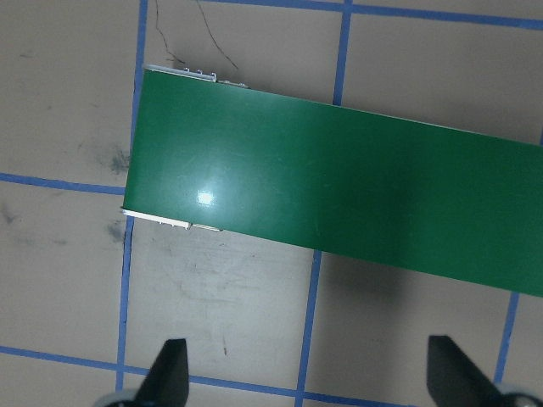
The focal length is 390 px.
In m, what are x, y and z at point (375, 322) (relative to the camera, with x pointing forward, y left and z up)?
(0.492, -0.126, -0.150)

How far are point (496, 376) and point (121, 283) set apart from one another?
490 millimetres

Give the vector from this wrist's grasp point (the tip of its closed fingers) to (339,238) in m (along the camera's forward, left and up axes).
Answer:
(0.251, -0.056, 0.021)

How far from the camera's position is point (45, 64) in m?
0.487

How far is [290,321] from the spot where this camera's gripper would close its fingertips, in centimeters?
35.3

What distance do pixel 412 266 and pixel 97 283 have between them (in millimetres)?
394

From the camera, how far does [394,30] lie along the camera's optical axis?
45.2 cm

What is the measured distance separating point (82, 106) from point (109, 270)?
0.212 m

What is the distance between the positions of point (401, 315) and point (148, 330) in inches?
12.88

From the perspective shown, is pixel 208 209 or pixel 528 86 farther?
pixel 528 86

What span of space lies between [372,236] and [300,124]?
5.47 inches

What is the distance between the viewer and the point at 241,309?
50.4 cm

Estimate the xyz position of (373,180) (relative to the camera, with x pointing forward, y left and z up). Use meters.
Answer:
(0.406, -0.102, 0.023)

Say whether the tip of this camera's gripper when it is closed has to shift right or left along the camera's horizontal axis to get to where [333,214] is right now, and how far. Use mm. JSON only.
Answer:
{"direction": "right", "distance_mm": 49}

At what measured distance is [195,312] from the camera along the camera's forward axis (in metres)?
0.509

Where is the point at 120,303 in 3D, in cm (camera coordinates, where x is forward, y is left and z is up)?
(51.5, 20.4, -13.2)

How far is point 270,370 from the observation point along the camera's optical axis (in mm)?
510

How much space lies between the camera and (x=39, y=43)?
1.591ft

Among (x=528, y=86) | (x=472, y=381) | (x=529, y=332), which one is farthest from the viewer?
(x=529, y=332)

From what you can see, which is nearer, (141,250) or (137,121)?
(137,121)

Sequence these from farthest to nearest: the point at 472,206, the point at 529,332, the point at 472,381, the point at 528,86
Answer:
the point at 529,332, the point at 528,86, the point at 472,206, the point at 472,381

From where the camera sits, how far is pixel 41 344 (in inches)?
20.90

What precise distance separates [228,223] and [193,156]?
80 mm

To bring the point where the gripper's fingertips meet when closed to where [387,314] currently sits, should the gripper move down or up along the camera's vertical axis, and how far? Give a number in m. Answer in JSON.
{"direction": "down", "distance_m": 0.081}

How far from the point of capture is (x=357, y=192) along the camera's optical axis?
0.408 metres

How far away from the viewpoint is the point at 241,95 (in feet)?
1.327

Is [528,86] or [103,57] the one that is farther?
[103,57]
